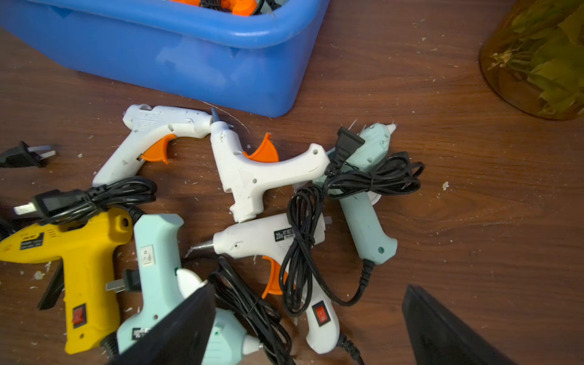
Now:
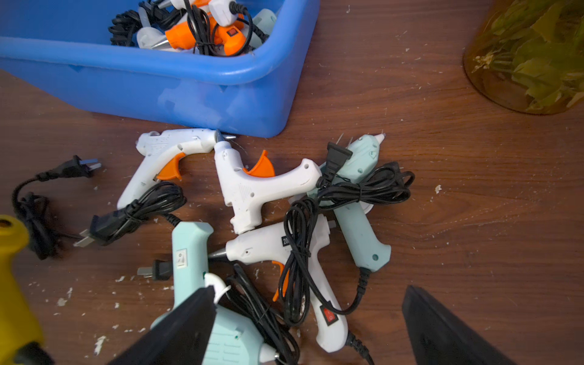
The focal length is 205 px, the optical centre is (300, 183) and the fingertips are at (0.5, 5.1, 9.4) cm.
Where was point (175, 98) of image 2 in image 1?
[176, 59]
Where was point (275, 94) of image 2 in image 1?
[286, 67]
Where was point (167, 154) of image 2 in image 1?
[155, 133]
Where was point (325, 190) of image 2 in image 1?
[335, 178]
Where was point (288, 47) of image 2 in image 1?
[312, 13]
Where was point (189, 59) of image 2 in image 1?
[197, 12]
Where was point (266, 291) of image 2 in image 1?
[256, 284]
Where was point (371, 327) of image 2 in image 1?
[364, 327]
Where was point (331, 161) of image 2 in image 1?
[342, 147]
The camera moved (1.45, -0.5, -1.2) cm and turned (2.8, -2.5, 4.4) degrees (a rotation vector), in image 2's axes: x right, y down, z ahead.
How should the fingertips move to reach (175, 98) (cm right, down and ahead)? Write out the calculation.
In image 1: (176, 59)
Lens distortion: small, but non-square pixels can throw off triangulation
Depth: about 21.3 cm
Right of the camera: about -13.0 cm
Down from the camera: about -8.3 cm
From the fingertips = (right, down, depth) - fingertips = (-13.0, -8.3, 21.3) - (0.5, 5.1, 9.4) = (-13.5, -13.4, 11.9) cm
Would closing now pinch that exact spot? no
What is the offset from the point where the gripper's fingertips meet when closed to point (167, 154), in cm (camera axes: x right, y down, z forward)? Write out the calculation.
In image 1: (155, 133)
Lens distortion: small
Corrected for the turn = (155, 133) rotated by (-2.8, 2.5, -4.4) degrees = (166, 155)
Shift in x = 166 - 167 = -1 px, too small to triangulate
Depth: about 25.8 cm
Right of the camera: about -16.9 cm
Down from the camera: about -3.5 cm
From the fingertips = (right, down, depth) - fingertips = (-16.9, -3.5, 25.8) - (0.5, 5.1, 9.4) = (-17.4, -8.6, 16.4) cm
Would closing now pinch that exact spot? no
